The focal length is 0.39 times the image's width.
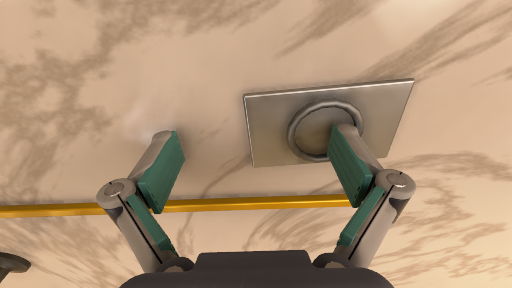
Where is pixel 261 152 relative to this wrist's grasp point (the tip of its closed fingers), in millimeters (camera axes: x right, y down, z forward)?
(5, 7, 13)

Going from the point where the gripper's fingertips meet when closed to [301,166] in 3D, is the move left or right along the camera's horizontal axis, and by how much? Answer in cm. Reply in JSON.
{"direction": "right", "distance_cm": 3.6}

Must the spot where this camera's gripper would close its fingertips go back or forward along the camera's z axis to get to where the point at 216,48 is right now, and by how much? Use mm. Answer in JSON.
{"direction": "back", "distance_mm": 26}

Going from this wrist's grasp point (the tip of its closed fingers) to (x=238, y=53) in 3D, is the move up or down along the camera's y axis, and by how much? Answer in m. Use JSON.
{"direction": "up", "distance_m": 0.048}

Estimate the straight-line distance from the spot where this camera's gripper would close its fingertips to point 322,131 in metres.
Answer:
0.046

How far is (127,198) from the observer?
88 millimetres

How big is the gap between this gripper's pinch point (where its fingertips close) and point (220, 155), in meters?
0.033

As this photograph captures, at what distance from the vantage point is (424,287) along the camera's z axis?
317 millimetres

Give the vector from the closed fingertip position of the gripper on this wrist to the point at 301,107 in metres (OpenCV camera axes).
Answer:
(0.029, -0.021, -0.009)

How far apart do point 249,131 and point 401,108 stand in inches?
3.76

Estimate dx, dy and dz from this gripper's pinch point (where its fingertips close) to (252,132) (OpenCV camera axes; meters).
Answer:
(-0.002, -0.006, 0.002)

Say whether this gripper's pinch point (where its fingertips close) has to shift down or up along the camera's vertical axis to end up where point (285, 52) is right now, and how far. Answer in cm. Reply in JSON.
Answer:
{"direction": "up", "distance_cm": 4.8}

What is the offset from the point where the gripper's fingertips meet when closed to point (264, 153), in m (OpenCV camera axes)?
(0.007, 0.008, 0.013)

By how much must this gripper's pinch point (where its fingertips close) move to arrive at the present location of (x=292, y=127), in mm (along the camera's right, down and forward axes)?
(23, -9, -7)

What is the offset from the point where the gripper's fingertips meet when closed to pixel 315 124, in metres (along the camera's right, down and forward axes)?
(0.039, -0.011, -0.001)

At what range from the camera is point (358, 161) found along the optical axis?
0.101 meters

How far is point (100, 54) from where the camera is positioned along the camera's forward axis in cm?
11.2

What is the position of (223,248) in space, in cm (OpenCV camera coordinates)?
(-3.7, 12.0, 23.9)

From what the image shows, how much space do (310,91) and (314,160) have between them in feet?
0.163

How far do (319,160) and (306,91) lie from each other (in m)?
0.051
